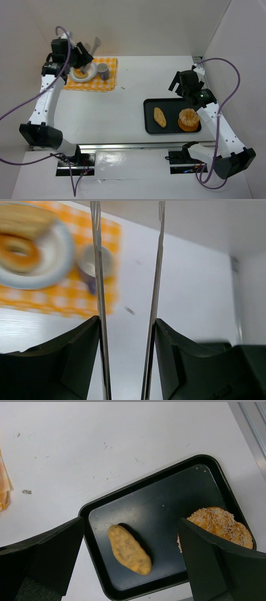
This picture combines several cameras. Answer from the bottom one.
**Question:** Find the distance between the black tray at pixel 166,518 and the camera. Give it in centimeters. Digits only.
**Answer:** 37.1

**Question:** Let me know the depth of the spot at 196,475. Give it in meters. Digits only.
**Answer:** 0.360

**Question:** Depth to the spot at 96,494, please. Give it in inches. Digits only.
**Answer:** 16.0

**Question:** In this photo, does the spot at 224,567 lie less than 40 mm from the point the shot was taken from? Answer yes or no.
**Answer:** no

